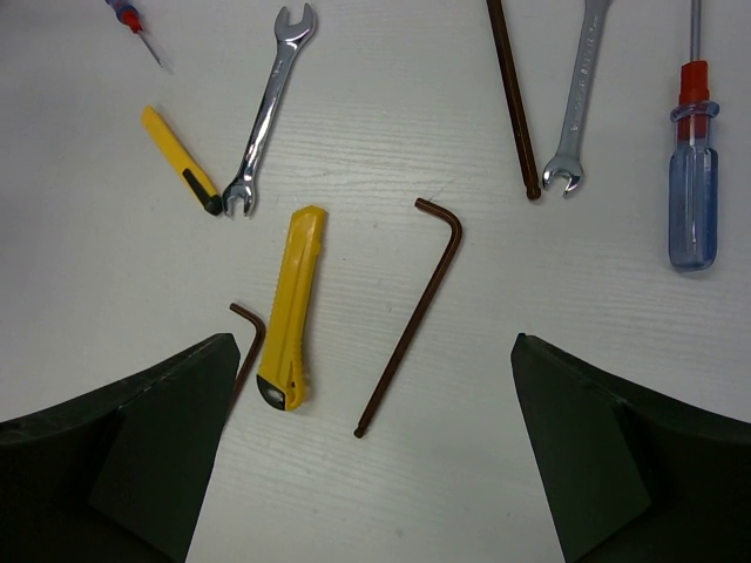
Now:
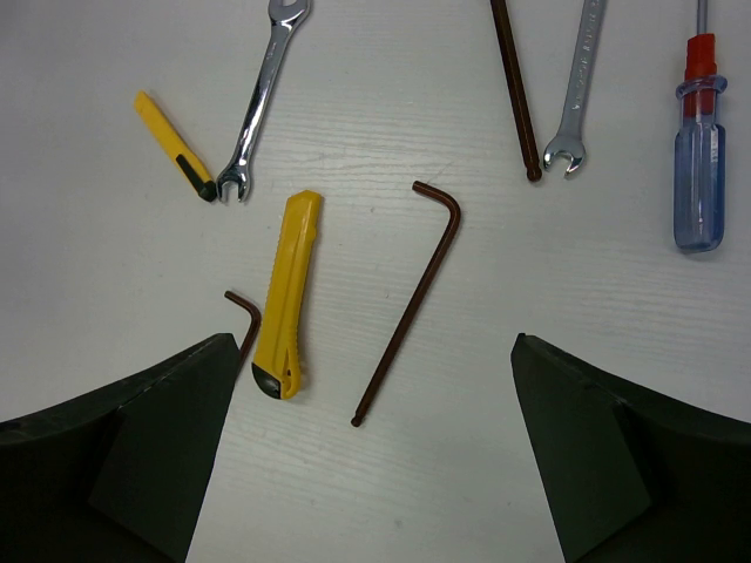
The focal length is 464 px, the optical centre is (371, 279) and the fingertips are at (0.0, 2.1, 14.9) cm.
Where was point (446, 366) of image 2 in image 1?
[447, 379]
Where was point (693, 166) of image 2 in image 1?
[686, 188]
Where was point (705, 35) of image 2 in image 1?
[698, 62]
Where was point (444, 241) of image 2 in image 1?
[445, 257]
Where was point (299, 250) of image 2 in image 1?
[304, 264]
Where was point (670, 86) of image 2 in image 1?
[665, 109]
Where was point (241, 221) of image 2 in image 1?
[246, 234]
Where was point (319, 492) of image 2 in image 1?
[322, 501]
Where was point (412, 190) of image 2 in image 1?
[414, 207]
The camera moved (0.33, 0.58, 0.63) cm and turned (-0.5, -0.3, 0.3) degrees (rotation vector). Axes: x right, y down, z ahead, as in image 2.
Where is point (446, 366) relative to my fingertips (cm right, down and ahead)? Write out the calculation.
In image 1: (447, 379)
Lens distortion: small
Without the rotation = (447, 379) rotated by (0.5, 0.3, -0.3) degrees = (450, 374)
Parallax in y = 374 − 366 = 8 px, too small to triangulate
Depth by eye ≈ 25.6 cm
Right of the camera = (x − centre x) × depth ÷ focal length = (446 − 371) × 25.6 ÷ 464 = 4.1 cm
Down from the camera = (y − centre y) × depth ÷ focal length = (366 − 279) × 25.6 ÷ 464 = 4.8 cm
From the fingertips = (right, down, depth) − fingertips = (4.1, 4.8, 25.6) − (0.0, 2.1, 14.9) = (4.1, 2.7, 10.7) cm
Between the fingers? no
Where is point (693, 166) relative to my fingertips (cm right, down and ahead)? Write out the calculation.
In image 1: (686, 188)
Lens distortion: small
Without the rotation = (686, 188) rotated by (0.5, 0.3, -0.3) degrees = (690, 182)
Parallax in y = 182 − 166 = 16 px
Pixels from centre = 182 − 279 = -97 px
Depth = (focal length × move down − pixels from centre × move ahead) ÷ parallax = (464 × 0.58 − (-97) × 0.63) ÷ 16 = (269.12 − (-61.11)) ÷ 16 = 330.23 ÷ 16 = 20.6 cm
Right of the camera ≈ 14.5 cm
Down from the camera ≈ -5.1 cm
From the fingertips = (right, down, depth) − fingertips = (14.5, -5.1, 20.6) − (0.0, 2.1, 14.9) = (14.5, -7.2, 5.7) cm
Between the fingers? no
